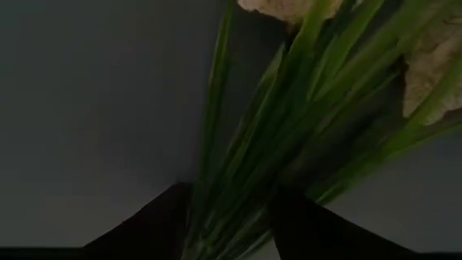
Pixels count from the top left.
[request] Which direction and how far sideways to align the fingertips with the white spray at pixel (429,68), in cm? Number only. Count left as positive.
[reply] -6.0
